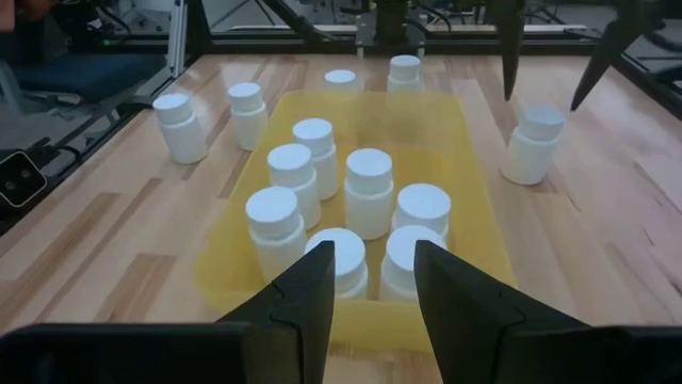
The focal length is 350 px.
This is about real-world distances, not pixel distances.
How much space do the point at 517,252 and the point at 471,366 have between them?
24.8 centimetres

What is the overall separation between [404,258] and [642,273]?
211 mm

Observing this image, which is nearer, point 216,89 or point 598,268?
point 598,268

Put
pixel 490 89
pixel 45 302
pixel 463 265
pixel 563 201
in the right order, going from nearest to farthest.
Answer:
pixel 463 265, pixel 45 302, pixel 563 201, pixel 490 89

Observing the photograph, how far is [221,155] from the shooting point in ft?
1.337

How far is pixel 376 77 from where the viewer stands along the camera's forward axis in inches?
21.97

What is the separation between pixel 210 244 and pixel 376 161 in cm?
13.3

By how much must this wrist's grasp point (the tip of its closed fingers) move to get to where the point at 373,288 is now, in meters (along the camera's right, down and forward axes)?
(0.013, 0.053, 0.154)

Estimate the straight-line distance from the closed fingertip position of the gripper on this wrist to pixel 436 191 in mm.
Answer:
143

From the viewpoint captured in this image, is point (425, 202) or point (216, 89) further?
point (216, 89)

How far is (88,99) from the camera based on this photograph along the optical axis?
4.517 feet

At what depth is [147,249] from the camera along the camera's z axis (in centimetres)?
30.3

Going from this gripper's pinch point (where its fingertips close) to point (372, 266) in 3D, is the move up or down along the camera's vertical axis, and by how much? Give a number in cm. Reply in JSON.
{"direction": "down", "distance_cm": 3.9}

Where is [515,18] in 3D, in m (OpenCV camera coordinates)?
(0.138, -0.140, 0.275)

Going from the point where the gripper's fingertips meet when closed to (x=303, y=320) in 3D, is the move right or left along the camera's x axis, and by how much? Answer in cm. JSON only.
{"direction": "left", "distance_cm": 1.8}

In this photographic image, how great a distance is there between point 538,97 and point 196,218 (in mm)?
475

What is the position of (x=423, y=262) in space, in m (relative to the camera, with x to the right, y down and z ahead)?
(0.022, 0.019, 0.096)

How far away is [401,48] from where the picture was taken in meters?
0.612

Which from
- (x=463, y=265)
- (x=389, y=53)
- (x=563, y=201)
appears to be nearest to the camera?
(x=463, y=265)

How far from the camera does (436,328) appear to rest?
0.087 metres

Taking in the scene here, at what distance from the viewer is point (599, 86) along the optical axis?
1.668 feet

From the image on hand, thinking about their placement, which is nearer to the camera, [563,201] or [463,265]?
[463,265]

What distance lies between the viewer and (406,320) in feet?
0.639

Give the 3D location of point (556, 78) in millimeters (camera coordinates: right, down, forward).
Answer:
(334, -180, 536)

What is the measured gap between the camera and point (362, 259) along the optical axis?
0.656 feet

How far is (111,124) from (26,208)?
0.569ft

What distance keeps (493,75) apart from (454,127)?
0.270m
